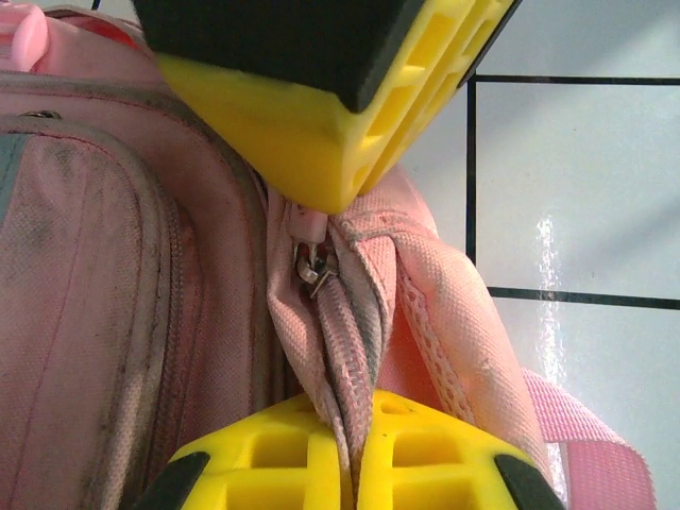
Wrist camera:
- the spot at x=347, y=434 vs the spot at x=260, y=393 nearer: The spot at x=347, y=434.
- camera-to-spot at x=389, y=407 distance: 8 cm.
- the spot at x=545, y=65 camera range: 19 cm.
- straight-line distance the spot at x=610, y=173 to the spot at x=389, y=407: 15 cm.
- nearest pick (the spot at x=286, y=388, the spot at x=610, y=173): The spot at x=286, y=388.
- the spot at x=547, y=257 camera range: 17 cm.
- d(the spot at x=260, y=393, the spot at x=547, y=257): 13 cm.
